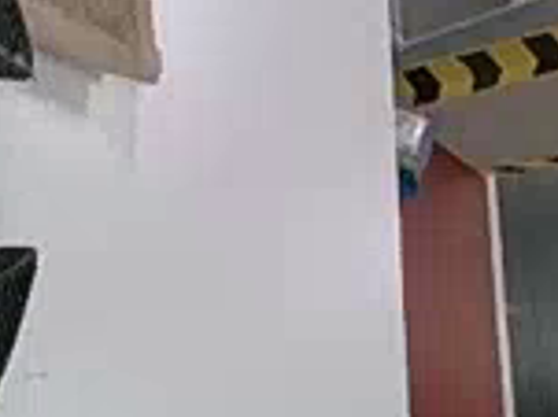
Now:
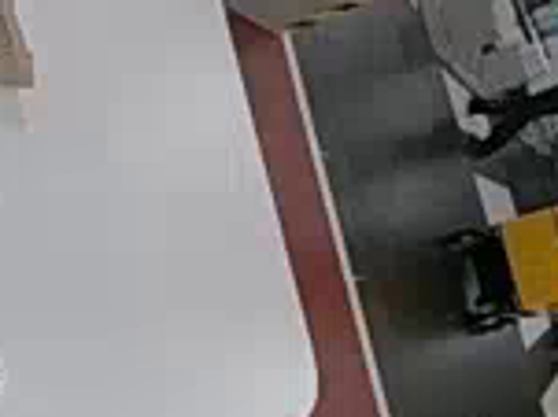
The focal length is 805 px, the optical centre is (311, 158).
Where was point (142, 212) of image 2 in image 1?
[232, 401]
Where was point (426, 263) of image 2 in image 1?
out of view
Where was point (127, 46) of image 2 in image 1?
[266, 202]
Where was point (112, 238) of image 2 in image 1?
out of view
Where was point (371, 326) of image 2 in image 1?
out of view
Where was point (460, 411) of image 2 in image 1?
out of view
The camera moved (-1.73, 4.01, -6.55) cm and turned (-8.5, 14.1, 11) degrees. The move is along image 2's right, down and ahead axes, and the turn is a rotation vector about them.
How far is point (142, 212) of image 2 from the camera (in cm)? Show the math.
In image 1: (232, 401)
Lens distortion: small
Without the rotation = (232, 401) rotated by (8.5, -14.1, -11) degrees = (69, 314)
Parallax in y = 314 - 212 = 102 px
Pixels from centre = 314 - 158 = 156 px
Depth = (focal length * move down - pixels from centre * move ahead) / parallax = (805 * 4.01 - 156 * (-6.55)) / 102 = (3228.05 - (-1021.8)) / 102 = 4249.85 / 102 = 41.7 cm
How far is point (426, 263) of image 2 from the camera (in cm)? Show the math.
In image 1: out of view, so can't triangulate
Depth ~ 436.3 cm
